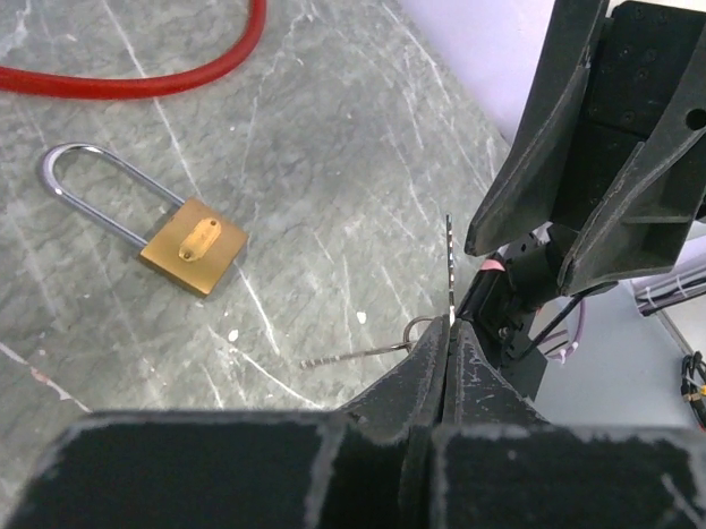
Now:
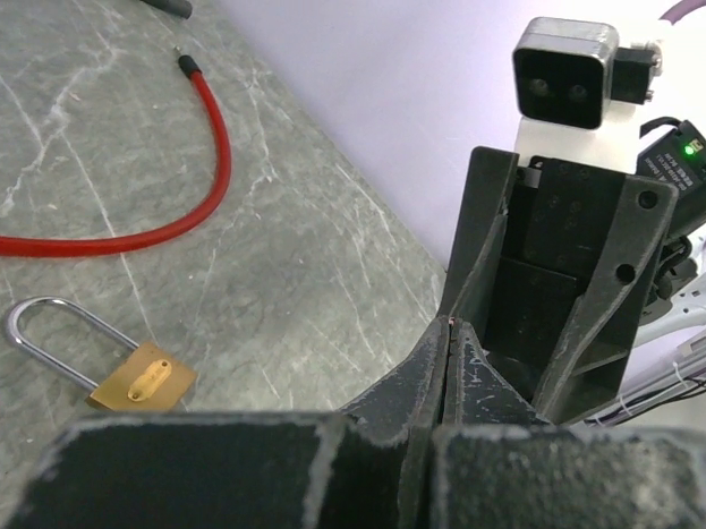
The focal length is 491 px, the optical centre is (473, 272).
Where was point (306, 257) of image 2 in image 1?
[354, 112]
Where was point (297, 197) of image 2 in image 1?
[341, 41]
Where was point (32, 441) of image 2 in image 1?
[89, 296]
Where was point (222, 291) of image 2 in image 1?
[267, 146]
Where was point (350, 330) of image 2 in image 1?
[403, 194]
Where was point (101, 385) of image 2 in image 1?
[150, 243]
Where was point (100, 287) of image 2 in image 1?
[136, 135]
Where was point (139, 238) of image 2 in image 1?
[172, 80]
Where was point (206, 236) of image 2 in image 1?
[245, 82]
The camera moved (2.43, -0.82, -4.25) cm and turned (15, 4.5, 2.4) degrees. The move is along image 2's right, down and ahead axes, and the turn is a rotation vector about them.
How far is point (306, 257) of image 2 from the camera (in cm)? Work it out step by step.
Same point in image 1: (354, 112)
Lens distortion: small
Without the rotation = (354, 112) rotated by (-15, -4.5, -2.4) degrees = (315, 250)
Shift in x = 315 - 306 = 9 px, too small to triangulate
Depth by eye ~ 55.9 cm
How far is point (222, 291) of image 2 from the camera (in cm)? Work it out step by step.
Same point in image 1: (267, 146)
Lens distortion: small
Without the rotation = (267, 146) rotated by (-15, -4.5, -2.4) degrees = (224, 285)
Shift in y = 285 - 291 = -6 px, too small to triangulate
Depth by eye ~ 44.4 cm
